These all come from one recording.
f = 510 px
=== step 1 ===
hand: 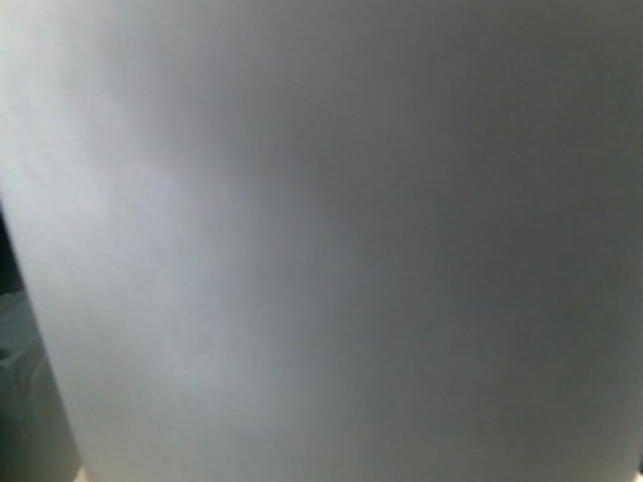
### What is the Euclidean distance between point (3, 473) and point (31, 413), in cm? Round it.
About 1cm.

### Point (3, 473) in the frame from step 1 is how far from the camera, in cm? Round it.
About 7cm.

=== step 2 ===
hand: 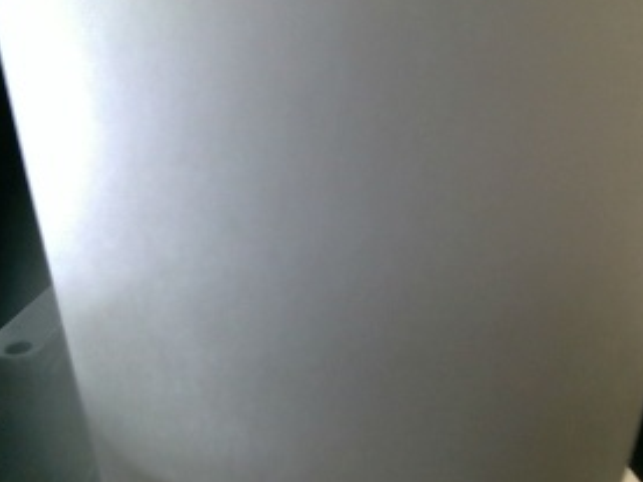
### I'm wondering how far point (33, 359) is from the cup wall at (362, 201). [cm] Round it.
About 5cm.

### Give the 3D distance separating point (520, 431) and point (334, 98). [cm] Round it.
About 4cm.

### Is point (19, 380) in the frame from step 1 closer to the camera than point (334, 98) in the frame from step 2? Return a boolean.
False

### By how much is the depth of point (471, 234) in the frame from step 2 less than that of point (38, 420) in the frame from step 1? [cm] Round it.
2cm.

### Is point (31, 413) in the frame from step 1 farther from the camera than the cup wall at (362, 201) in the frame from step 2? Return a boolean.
True

